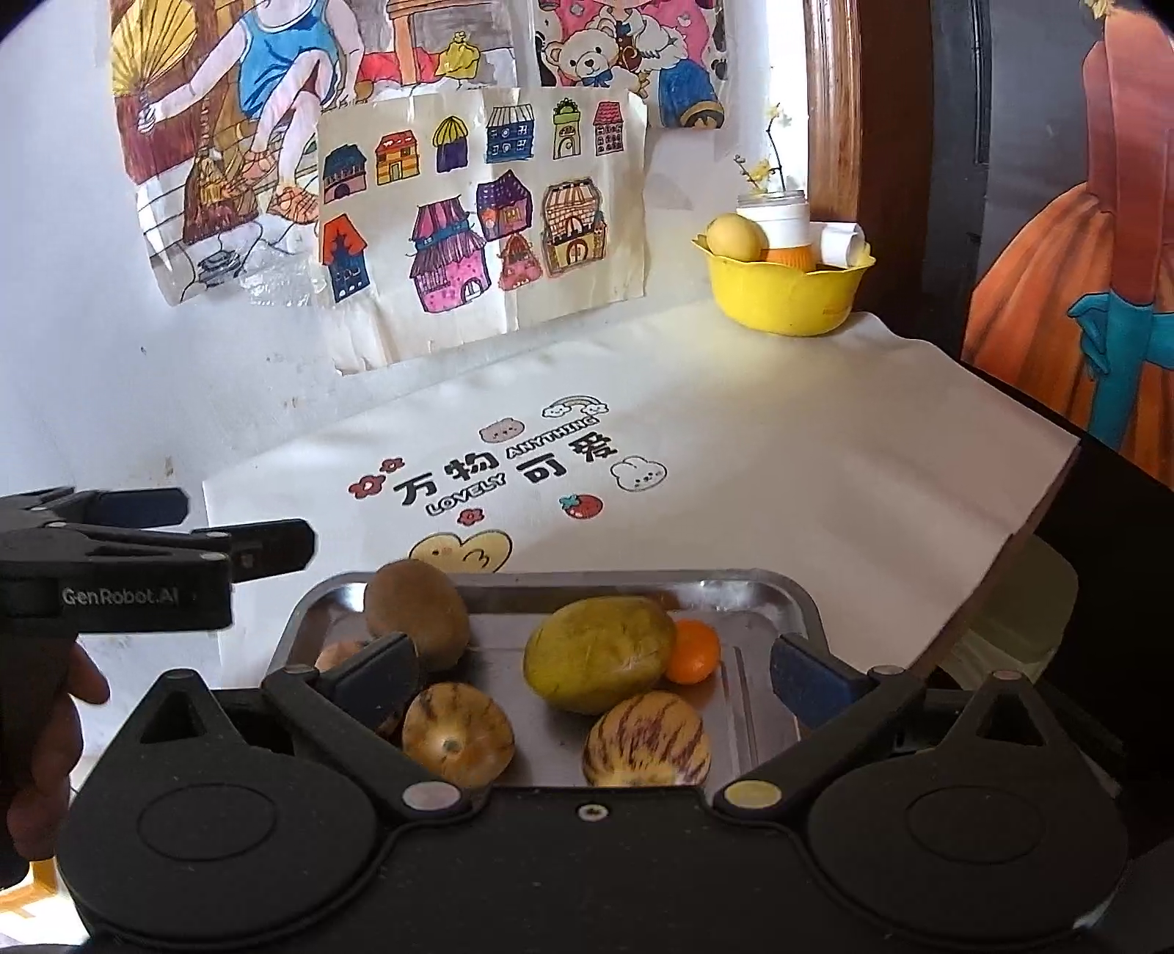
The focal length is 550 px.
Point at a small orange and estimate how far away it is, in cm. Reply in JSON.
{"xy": [692, 652], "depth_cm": 25.5}
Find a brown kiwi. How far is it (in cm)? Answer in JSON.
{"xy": [417, 613], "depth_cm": 26.1}
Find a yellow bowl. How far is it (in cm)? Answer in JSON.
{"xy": [793, 294], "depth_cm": 51.8}
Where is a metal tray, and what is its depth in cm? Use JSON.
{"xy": [742, 588], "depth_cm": 29.9}
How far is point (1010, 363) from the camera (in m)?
0.637
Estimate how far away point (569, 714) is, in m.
0.260
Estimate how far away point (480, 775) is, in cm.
22.1
